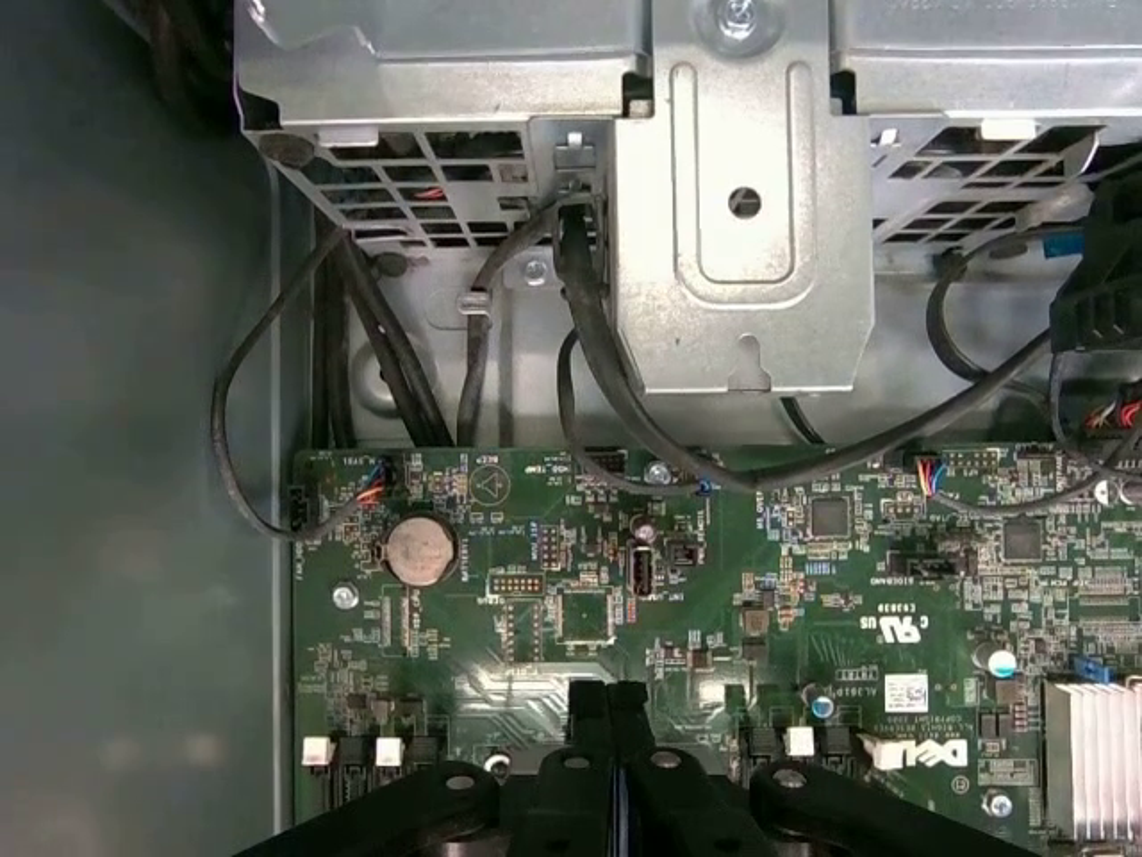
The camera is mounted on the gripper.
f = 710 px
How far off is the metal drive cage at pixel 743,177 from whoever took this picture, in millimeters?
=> approximately 132 mm
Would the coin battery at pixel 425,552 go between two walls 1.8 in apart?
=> yes
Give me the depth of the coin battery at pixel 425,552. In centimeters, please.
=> approximately 20.7 cm
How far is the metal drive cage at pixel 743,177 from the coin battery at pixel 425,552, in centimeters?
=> approximately 13.4 cm
